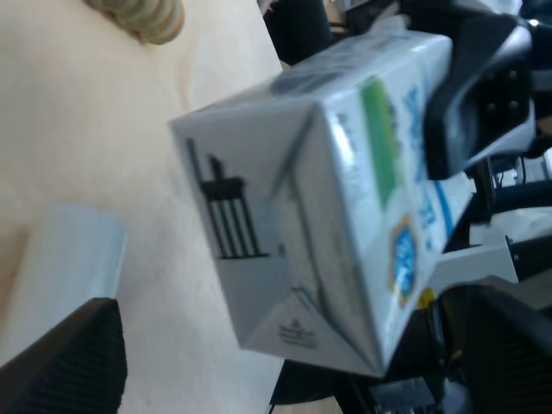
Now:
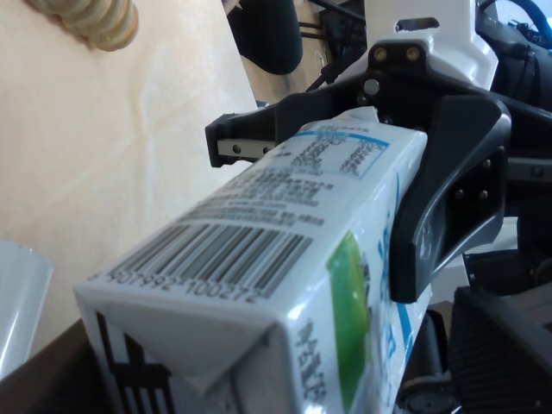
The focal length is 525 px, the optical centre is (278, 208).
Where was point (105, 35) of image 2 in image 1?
[155, 29]
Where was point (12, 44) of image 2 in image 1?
[75, 38]
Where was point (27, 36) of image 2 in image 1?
[87, 31]
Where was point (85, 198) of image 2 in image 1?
[146, 179]
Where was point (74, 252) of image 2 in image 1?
[140, 227]
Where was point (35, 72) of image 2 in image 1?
[97, 64]
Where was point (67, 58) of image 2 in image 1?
[123, 51]
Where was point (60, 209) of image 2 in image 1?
[126, 188]
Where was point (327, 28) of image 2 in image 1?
[354, 24]
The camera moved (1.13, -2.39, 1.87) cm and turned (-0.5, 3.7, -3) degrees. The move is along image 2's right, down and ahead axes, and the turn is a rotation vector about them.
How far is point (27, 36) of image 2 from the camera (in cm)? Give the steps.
In image 1: (87, 31)
Lens distortion: small
Without the rotation = (87, 31) rotated by (0.5, -3.7, 3) degrees = (57, 10)
Shift in x = 57 - 27 = 30 px
Pixels from centre = 57 - 278 = -221 px
Depth = (focal length * move right - pixels from centre * move ahead) / shift = (525 * 1.13 - (-221) * 1.87) / 30 = (593.25 - (-413.27)) / 30 = 1006.52 / 30 = 33.6 cm
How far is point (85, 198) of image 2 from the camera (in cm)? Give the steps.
In image 1: (146, 179)
Lens distortion: small
Without the rotation = (146, 179) rotated by (0.5, -3.7, 3) degrees = (111, 166)
Shift in y = 166 - 198 = -32 px
Pixels from centre = 166 - 208 = -42 px
Depth = (focal length * move down - pixels from centre * move ahead) / shift = (525 * (-2.39) - (-42) * 1.87) / (-32) = (-1254.75 - (-78.54)) / (-32) = -1176.21 / (-32) = 36.8 cm
